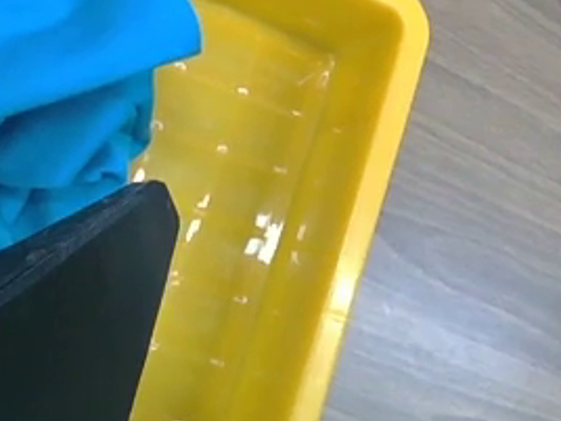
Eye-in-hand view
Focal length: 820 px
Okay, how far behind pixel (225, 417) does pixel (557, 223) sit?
approx. 2.6 in
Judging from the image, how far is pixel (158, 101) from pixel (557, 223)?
approx. 7.7 in
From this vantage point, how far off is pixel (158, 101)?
approx. 13.0 in
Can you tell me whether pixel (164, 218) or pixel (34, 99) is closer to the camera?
pixel (164, 218)
